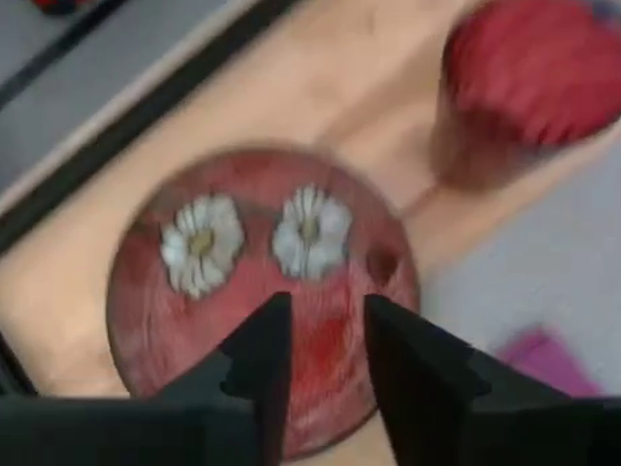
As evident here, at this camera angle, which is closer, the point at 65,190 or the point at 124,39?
the point at 65,190

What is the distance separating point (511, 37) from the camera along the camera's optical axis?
221 millimetres

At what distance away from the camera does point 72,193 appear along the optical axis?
0.350 metres

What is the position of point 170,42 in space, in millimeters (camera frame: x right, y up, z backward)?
(-446, 606, -1373)

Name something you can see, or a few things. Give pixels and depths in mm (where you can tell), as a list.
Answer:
- red cup [534,74]: 213 mm
- red flowered plate [266,290]

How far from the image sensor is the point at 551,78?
21.2 centimetres

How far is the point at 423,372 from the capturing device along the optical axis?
72mm

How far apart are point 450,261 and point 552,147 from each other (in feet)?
0.399

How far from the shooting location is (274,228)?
12.50 inches

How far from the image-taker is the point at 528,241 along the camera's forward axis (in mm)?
315

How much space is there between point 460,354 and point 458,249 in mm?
257

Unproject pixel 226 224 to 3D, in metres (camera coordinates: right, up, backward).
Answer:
(-0.062, 0.006, -0.321)

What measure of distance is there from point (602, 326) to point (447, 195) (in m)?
0.135

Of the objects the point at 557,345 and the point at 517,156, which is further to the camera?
the point at 557,345

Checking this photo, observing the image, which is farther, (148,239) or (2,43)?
(2,43)

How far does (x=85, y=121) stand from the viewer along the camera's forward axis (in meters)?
1.347

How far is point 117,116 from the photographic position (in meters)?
0.346

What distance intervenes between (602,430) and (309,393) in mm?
271
